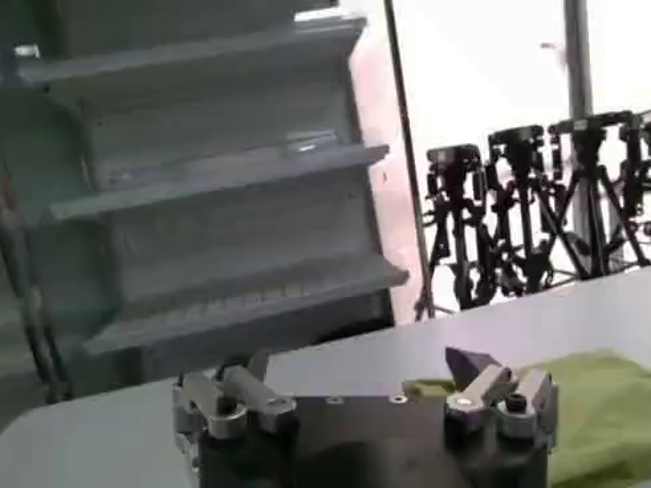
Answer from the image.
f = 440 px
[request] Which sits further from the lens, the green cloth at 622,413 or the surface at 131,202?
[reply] the surface at 131,202
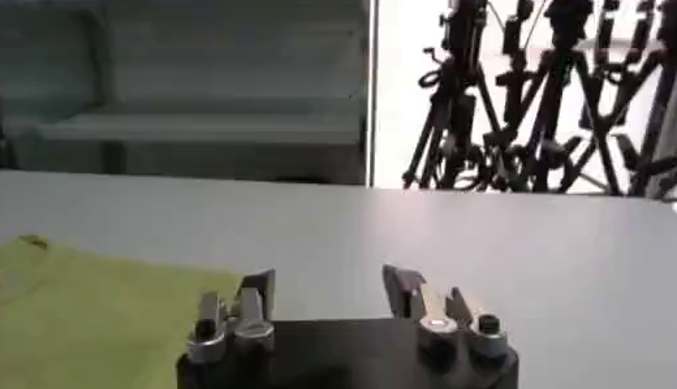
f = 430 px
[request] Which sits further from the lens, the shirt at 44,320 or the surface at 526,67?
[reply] the surface at 526,67
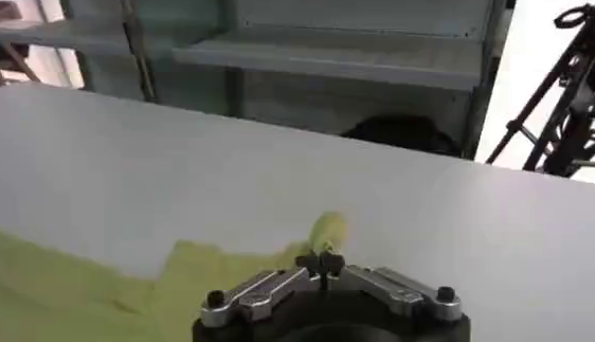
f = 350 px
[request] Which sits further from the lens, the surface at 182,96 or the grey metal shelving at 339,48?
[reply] the surface at 182,96
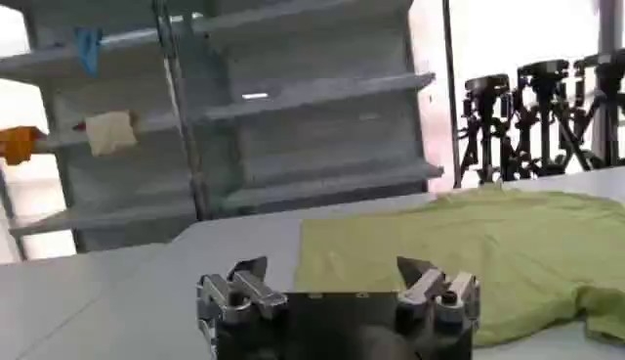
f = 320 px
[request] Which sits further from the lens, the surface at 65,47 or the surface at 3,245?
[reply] the surface at 3,245
